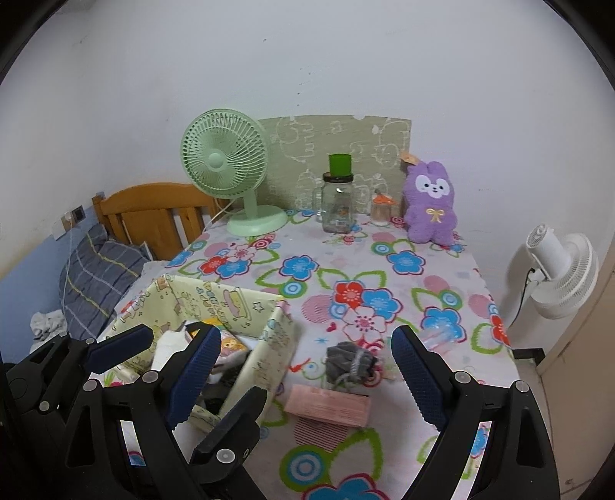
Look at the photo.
### I need the actual distance from the green desk fan seen at 231,173 to the purple plush bunny seen at 431,204, not the on-screen one.
Roughly 45.2 cm in a straight line.

### How long would a straight line from the pink packet seen at 329,410 to the small jar seen at 381,210 be?
About 48.0 cm, straight-line.

### Which object lies further away from the lens, the green lid seen at 341,165 or the pale yellow fabric bin seen at 277,339?
It's the green lid.

### Given 70 cm, is the green desk fan seen at 231,173 nearer the camera than that?
Yes

### For the small jar seen at 381,210 and the wooden headboard seen at 154,212, whose distance to the camera is larger?
The wooden headboard is further.

### Is the purple plush bunny seen at 431,204 more than 30 cm from where the picture was taken?
Yes

### Judge whether the surface at 437,177 lies more than 70 cm away from the camera.
No

